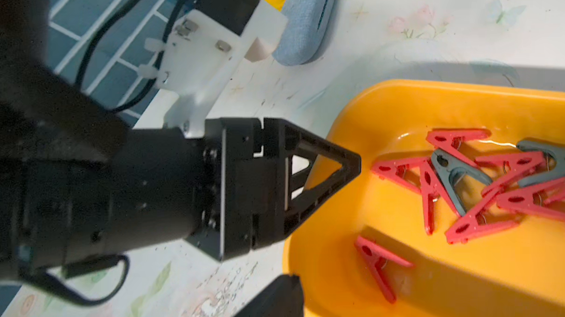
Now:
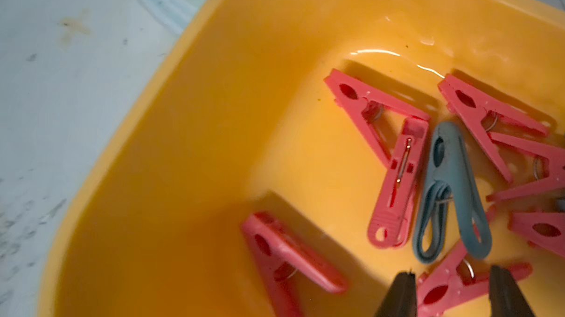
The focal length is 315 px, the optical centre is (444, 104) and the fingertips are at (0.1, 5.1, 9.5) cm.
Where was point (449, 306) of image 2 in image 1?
[470, 236]
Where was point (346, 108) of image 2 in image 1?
[386, 177]
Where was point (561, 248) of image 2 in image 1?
[526, 207]
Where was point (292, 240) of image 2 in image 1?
[381, 245]
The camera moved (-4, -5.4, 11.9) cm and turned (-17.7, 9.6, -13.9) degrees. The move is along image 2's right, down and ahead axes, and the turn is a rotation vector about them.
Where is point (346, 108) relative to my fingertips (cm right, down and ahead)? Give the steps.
In image 1: (386, 177)
Lens distortion: small, but non-square pixels can throw off triangulation
Depth ≈ 15.8 cm
Right of the camera = (x - centre x) · depth / focal length = (346 - 444) · 15.8 / 315 = -4.9 cm
Down from the camera = (y - centre y) · depth / focal length = (108 - 104) · 15.8 / 315 = 0.2 cm
From the fingertips = (right, down, depth) - fingertips = (-4.9, 0.2, 15.8) - (0.1, 5.1, 9.5) = (-5.0, -4.9, 6.3) cm
If I closed now, would that point be between the fingertips? no
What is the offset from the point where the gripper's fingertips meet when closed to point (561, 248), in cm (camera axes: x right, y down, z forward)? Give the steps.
In image 1: (526, 207)
Lens distortion: small
Without the rotation = (526, 207) rotated by (17.7, -9.6, 13.9) degrees = (455, 115)
Parallax in y = 115 - 248 = -133 px
Pixels from centre = 115 - 104 = 11 px
Depth = (focal length · move down - pixels from centre · move ahead) / parallax = (315 · (-5.4) - 11 · 11.9) / (-133) = (-1701 - 130.9) / (-133) = -1831.9 / (-133) = 13.8 cm
Right of the camera ≈ 5.1 cm
Down from the camera ≈ 5.9 cm
From the fingertips = (right, down, depth) - fingertips = (5.1, 5.9, 13.8) - (0.1, 5.1, 9.5) = (5.0, 0.8, 4.3) cm
If I closed now, would that point be between the fingertips? no
